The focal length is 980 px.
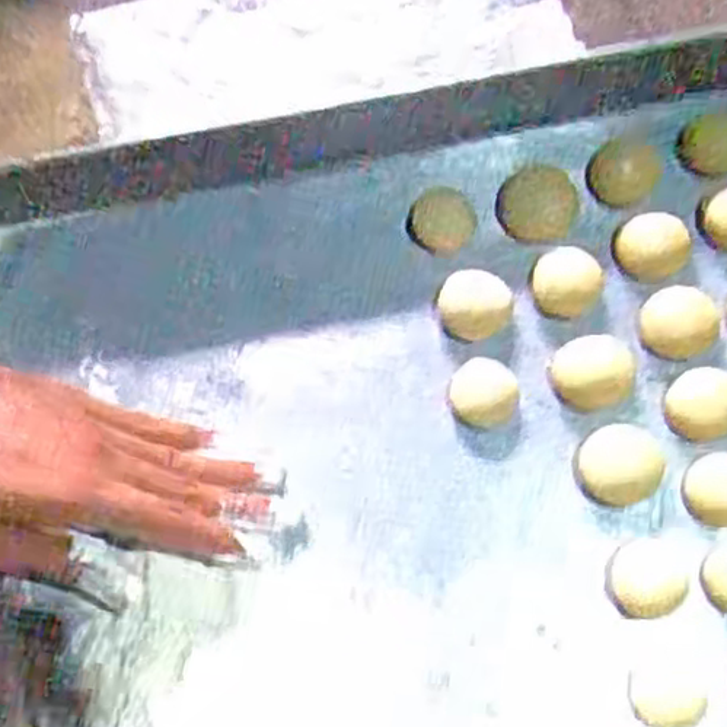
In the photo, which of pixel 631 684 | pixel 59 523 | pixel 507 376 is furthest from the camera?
pixel 507 376

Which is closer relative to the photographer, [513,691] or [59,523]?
[59,523]

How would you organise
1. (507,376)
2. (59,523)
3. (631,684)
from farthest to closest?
(507,376), (631,684), (59,523)

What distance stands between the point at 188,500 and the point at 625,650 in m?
0.204

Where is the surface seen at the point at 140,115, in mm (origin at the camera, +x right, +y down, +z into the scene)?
(-114, -126, 514)

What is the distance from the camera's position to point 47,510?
37.1 cm

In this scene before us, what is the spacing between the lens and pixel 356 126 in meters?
0.463

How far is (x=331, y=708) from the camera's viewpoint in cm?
41.5

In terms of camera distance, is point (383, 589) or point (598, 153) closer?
point (383, 589)

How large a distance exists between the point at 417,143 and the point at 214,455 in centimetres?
17.8

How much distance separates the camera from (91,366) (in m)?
0.461

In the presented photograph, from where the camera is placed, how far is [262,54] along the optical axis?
532 mm

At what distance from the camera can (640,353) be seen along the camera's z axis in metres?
0.460

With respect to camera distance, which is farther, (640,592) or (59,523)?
(640,592)

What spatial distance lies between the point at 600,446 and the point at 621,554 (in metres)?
0.050

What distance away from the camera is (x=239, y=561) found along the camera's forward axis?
16.64 inches

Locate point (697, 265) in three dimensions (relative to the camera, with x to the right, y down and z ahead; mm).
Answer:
(162, -47, 472)

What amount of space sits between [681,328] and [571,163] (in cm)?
10.1

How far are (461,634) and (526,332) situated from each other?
145mm

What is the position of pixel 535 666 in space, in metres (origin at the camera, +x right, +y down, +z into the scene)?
(0.077, 0.135, 0.426)

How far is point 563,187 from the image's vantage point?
49.8 centimetres

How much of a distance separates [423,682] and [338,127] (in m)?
0.256

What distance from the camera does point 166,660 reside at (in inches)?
16.03
